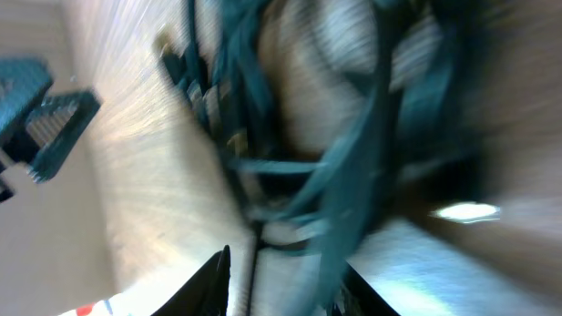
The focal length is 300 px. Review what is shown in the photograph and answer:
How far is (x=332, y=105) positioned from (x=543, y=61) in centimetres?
6.4

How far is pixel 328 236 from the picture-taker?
0.131 metres

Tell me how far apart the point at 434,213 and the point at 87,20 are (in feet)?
1.869

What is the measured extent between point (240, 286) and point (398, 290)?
0.130 meters

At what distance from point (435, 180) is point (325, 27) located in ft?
0.223

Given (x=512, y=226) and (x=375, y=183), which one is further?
(x=375, y=183)

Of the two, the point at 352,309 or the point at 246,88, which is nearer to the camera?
the point at 352,309

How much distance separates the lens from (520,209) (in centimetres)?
7.5

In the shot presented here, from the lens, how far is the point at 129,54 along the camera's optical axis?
12.48 inches

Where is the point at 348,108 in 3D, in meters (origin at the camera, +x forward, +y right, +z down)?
(0.111, 0.025, -0.018)

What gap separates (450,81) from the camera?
0.082 metres

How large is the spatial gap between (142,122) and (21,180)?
595mm

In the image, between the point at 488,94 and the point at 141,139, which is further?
the point at 141,139

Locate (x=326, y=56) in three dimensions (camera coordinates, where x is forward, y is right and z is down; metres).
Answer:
(0.115, 0.018, -0.039)

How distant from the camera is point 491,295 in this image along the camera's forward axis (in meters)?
0.084

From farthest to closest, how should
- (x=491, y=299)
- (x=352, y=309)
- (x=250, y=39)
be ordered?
(x=250, y=39) → (x=491, y=299) → (x=352, y=309)

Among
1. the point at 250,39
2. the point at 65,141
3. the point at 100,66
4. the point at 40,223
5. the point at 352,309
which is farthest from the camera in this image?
the point at 40,223

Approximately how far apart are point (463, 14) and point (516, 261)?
67mm

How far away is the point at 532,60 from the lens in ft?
0.225

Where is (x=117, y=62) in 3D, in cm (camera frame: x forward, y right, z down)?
(36.5, -20.5, -11.9)

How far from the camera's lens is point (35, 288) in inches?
27.69

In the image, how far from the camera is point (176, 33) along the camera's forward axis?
0.708 ft

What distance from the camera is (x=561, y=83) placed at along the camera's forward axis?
0.215 ft
